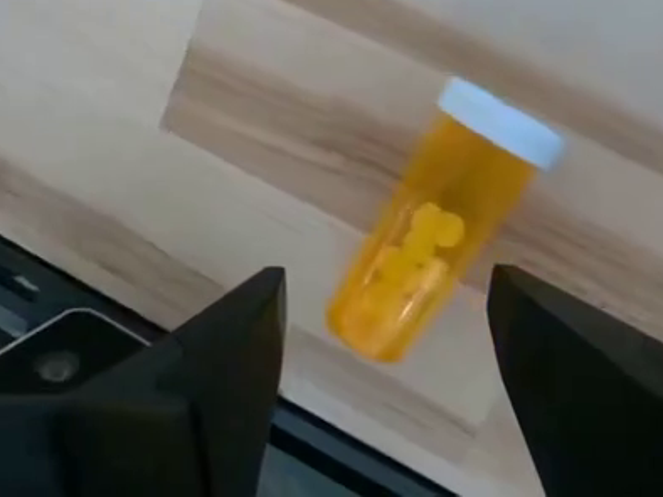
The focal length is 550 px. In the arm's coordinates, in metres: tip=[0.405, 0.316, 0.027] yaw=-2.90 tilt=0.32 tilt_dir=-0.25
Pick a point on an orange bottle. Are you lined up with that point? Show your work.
Orange bottle: at (441, 235)
Spot straight below the gripper: (397, 275)
Offset right in the image ≈ 0.008 m
Offset up in the image ≈ 0.009 m
Image right, in the arm's axes = (cos(yaw), sin(yaw)) = (cos(-2.90), sin(-2.90)) = (-0.971, -0.239)
Image up, in the arm's axes = (-sin(yaw), cos(yaw)) = (0.239, -0.971)
Move = offset right × image right + offset up × image up = 0.008 × (-0.971, -0.239) + 0.009 × (0.239, -0.971) = (-0.006, -0.011) m
New position = tip + move = (0.405, 0.316) + (-0.006, -0.011) = (0.399, 0.305) m
Length of the move = √((-0.006)² + (-0.011)²) = 0.013 m
Lined up (within 0.02 m)? 0.013 < 0.02, so yes
